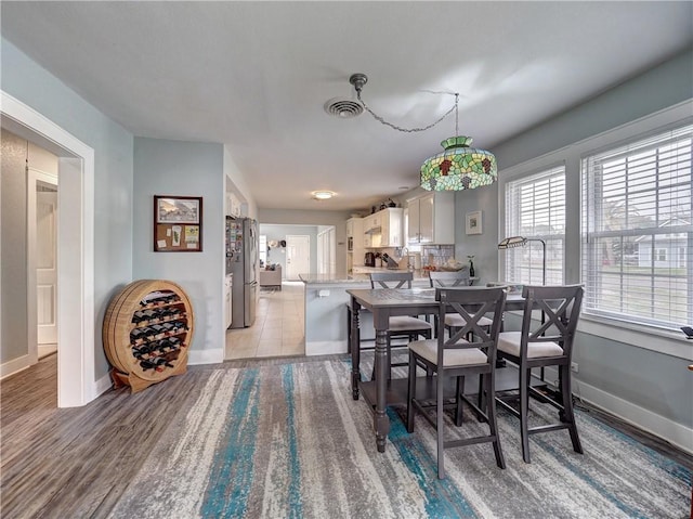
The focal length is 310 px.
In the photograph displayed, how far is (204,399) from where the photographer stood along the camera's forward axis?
2.59 metres

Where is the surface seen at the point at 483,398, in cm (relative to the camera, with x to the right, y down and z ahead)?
(106, 108, 237)

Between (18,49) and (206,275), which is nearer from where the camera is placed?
(18,49)

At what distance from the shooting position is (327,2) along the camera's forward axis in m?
1.49

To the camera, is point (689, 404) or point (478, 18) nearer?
point (478, 18)

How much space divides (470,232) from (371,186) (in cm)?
218

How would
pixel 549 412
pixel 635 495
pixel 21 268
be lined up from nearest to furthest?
1. pixel 635 495
2. pixel 549 412
3. pixel 21 268

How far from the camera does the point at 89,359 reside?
2.54 m

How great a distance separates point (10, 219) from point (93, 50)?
2.41m

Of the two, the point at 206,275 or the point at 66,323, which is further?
the point at 206,275

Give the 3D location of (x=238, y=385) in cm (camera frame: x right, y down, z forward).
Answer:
(-101, 118, 287)

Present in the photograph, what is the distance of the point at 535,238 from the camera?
3.00 meters

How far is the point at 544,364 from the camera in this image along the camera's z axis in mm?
1879

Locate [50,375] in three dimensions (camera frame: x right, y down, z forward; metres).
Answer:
(-2.97, 1.16, 3.06)

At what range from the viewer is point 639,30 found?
1697 millimetres

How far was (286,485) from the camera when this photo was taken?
1616 millimetres

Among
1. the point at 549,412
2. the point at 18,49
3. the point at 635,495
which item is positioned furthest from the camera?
the point at 549,412

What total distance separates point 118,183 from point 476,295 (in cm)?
334

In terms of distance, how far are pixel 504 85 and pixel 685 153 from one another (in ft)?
3.93

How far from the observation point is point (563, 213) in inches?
109

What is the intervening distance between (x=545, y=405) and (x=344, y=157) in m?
3.31

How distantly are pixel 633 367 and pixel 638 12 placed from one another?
2192 mm

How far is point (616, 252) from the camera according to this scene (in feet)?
7.66
